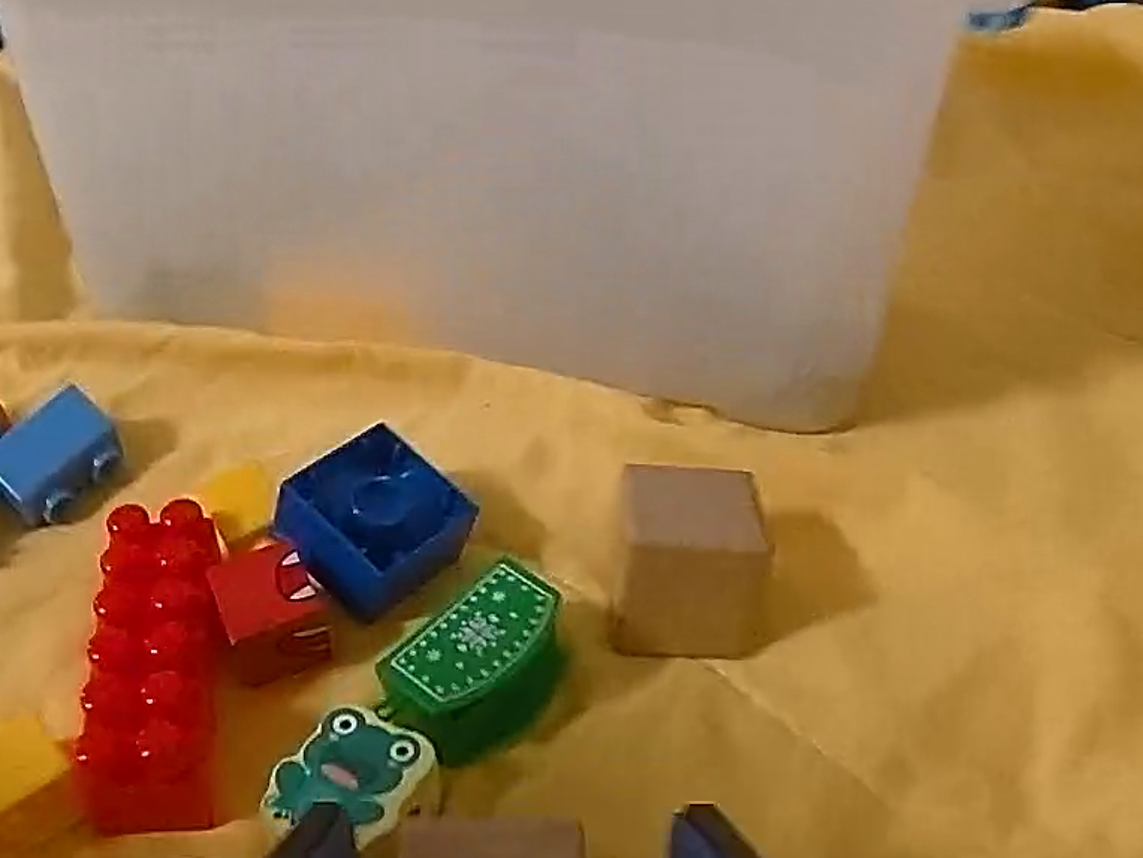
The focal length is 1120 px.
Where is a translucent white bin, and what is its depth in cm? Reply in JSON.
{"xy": [483, 86], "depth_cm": 22.4}
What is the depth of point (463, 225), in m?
0.26
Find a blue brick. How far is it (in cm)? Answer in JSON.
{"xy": [377, 512], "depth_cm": 22.9}
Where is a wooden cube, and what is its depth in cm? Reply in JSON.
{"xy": [690, 560], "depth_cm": 20.8}
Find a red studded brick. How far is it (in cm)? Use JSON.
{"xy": [147, 670], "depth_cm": 19.9}
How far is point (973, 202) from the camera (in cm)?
34.0
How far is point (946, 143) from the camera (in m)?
0.36
